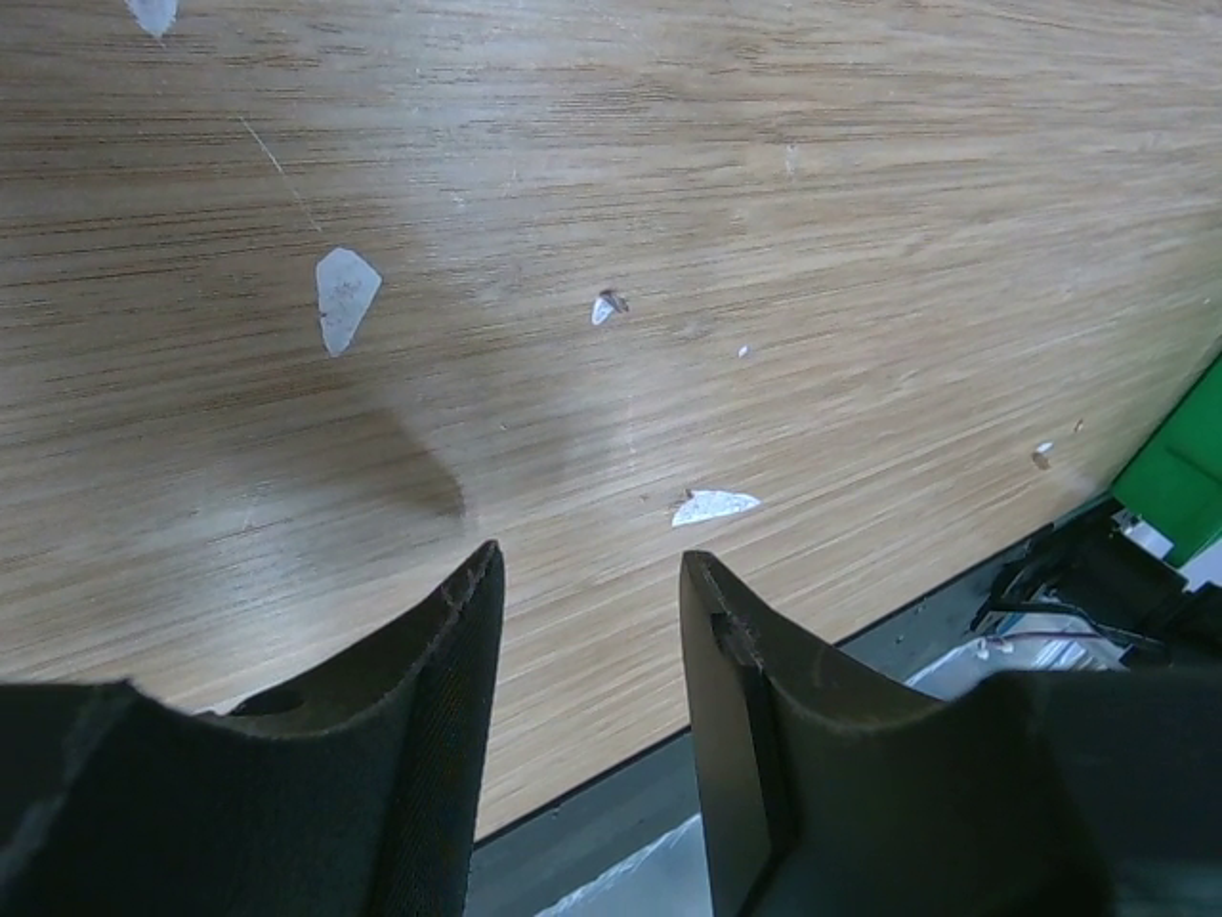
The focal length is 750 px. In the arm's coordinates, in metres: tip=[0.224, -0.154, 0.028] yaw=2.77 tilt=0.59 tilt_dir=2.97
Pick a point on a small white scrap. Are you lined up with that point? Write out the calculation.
Small white scrap: at (350, 285)
Going straight down, the gripper lands at: (546, 495)
Offset right in the image ≈ -0.029 m
Offset up in the image ≈ 0.062 m
Image right, in the arm's axes = (cos(yaw), sin(yaw)) = (cos(2.77), sin(2.77)) = (-0.932, 0.363)
Image up, in the arm's axes = (-sin(yaw), cos(yaw)) = (-0.363, -0.932)
Move = offset right × image right + offset up × image up = -0.029 × (-0.932, 0.363) + 0.062 × (-0.363, -0.932) = (0.005, -0.068) m
New position = tip + move = (0.224, -0.154) + (0.005, -0.068) = (0.229, -0.222) m
Distance to move = √(0.005² + (-0.068)²) = 0.068 m
Lined up (within 0.02 m)? 0.068 ≥ 0.02, so no
